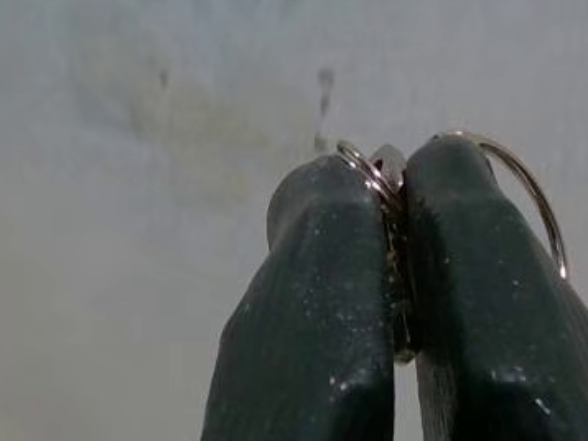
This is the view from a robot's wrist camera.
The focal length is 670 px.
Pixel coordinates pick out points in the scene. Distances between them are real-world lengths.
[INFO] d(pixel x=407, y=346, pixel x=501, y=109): 136 mm
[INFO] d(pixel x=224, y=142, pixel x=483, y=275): 192 mm
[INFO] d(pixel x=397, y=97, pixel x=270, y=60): 46 mm
